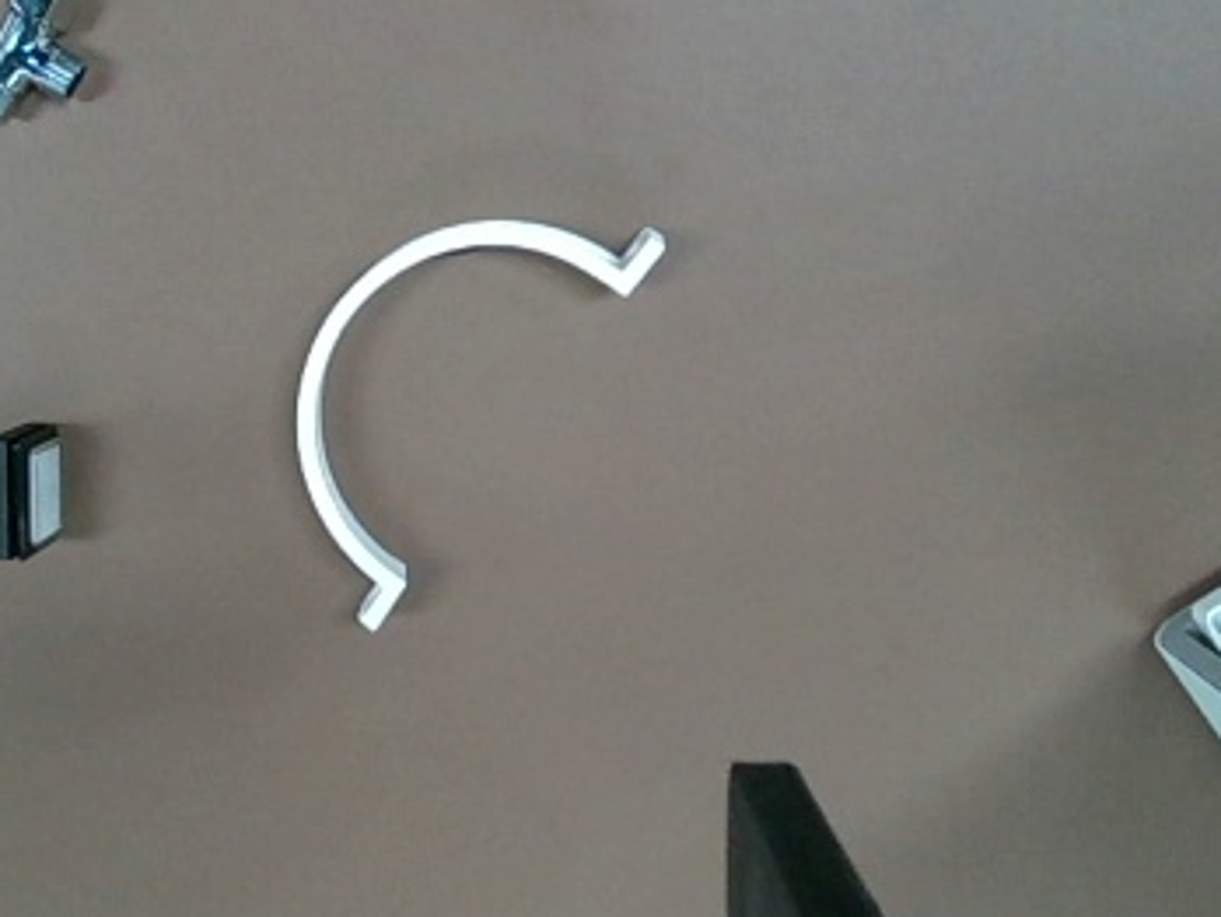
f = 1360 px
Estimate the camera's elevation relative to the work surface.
It's 554 mm up.

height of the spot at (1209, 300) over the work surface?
Its height is 0 mm.

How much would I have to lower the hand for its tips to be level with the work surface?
The tips are 398 mm up.

